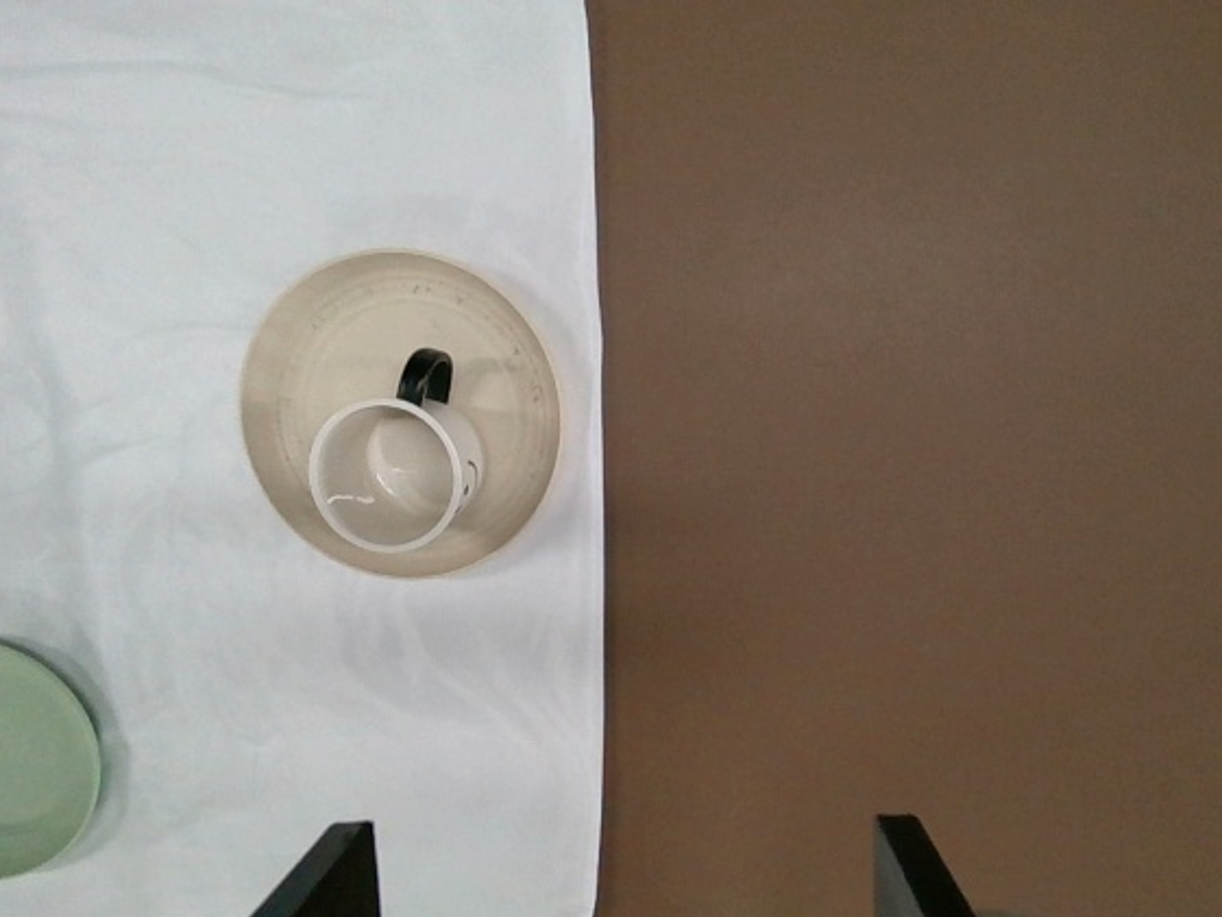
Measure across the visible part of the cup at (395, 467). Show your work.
Actual size ≈ 11.1 cm
Opposite edges: (327, 519), (464, 416)
Size in the image = √((464 - 327)² + (519 - 416)²) = 171 px
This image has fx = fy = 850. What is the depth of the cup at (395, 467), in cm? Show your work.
Distance from the camera = focal length · actual size / size in the image = 850 · 11.1 / 171 = 55.2 cm
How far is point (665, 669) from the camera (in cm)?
63.2
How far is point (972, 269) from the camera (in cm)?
57.2
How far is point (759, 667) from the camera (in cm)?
62.9
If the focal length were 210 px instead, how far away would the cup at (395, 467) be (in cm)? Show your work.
Distance from the camera = focal length · actual size / size in the image = 210 · 11.1 / 171 = 13.6 cm
